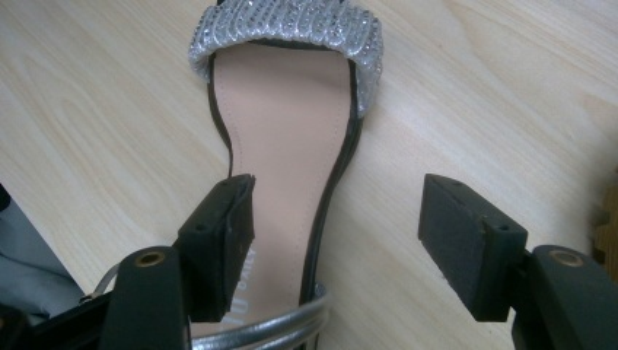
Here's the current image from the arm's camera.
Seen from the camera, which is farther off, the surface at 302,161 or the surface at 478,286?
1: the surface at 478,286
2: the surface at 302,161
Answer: 2
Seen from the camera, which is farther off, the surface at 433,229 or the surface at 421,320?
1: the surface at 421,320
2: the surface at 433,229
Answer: 1
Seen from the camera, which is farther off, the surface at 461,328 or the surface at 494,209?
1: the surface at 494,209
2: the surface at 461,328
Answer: 2
